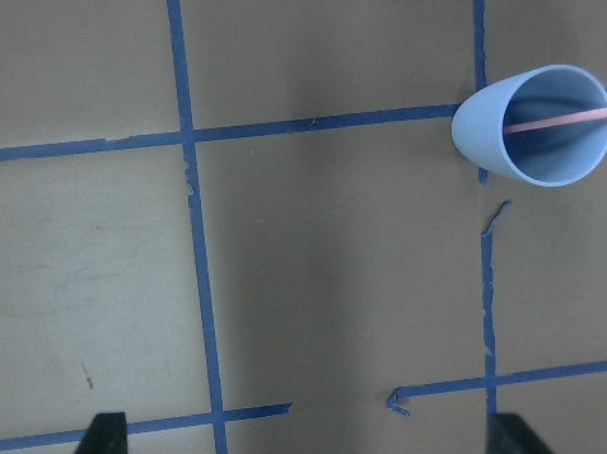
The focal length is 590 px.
(1) What is the fingertip distance to the pale pink chopstick at (x=593, y=115)?
Solution: Around 33.3 cm to the pale pink chopstick at (x=593, y=115).
